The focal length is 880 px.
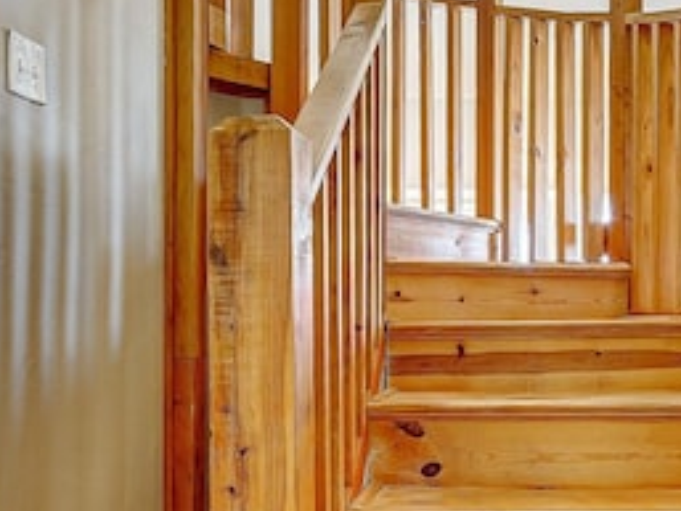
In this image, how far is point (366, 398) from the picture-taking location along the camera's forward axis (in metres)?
2.21

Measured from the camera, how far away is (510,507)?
1.90 meters

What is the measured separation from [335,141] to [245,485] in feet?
2.27

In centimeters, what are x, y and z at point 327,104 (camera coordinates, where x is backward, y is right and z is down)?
(-184, -2, -31)

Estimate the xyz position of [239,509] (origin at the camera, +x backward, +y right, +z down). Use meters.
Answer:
(-1.44, -0.15, 0.40)

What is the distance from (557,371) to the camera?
2390 millimetres

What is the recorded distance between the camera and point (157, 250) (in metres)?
2.40

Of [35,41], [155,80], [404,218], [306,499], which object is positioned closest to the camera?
[306,499]

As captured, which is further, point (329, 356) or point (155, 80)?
point (155, 80)

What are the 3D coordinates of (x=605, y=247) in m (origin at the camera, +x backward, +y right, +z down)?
(-3.52, 1.10, -0.03)

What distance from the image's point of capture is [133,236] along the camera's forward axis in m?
2.28

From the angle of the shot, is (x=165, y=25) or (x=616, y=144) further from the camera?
(x=616, y=144)

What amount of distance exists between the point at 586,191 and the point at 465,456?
176 cm

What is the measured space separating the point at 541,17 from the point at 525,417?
2.07 m

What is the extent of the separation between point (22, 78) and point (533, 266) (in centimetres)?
173

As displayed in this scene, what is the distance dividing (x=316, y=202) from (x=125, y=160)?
74cm

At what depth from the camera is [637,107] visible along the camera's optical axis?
3.22 metres

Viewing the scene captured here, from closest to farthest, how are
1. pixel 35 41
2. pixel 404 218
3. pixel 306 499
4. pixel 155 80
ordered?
pixel 306 499 → pixel 35 41 → pixel 155 80 → pixel 404 218

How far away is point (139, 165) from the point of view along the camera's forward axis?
91.1 inches

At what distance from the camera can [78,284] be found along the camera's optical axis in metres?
2.01

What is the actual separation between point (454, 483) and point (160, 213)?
1.04m

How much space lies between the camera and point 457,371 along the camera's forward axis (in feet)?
8.06

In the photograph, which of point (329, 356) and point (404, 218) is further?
point (404, 218)
